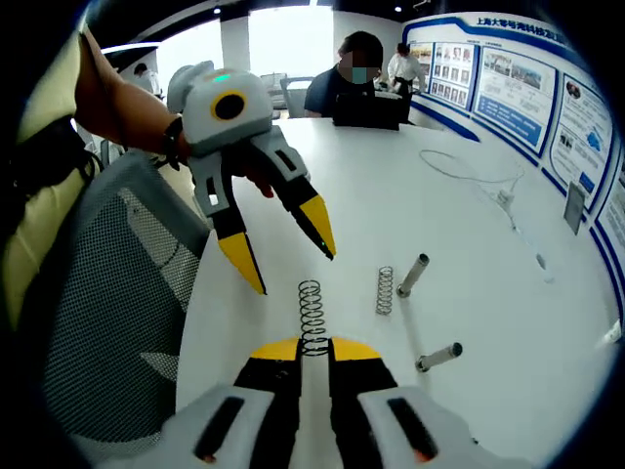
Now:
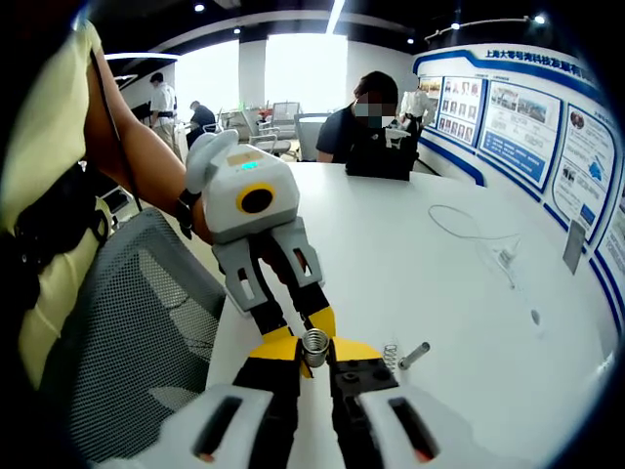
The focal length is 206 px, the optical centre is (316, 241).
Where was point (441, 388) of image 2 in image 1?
[450, 321]
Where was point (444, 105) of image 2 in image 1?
[436, 69]
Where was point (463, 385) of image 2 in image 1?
[474, 319]
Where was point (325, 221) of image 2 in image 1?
[313, 162]
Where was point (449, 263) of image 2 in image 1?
[444, 198]
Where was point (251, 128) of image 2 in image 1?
hidden
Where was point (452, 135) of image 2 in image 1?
[445, 99]
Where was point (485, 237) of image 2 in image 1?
[481, 181]
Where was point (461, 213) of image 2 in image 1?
[454, 159]
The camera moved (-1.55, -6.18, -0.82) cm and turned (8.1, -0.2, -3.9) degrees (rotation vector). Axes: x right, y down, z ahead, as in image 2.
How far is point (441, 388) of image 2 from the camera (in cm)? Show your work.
In image 1: (450, 321)
Lens distortion: too large to triangulate
Depth by eye ≈ 17.0 cm
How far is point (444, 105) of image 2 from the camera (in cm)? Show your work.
In image 1: (436, 69)
Lens distortion: too large to triangulate
Depth by eye ≈ 239.4 cm
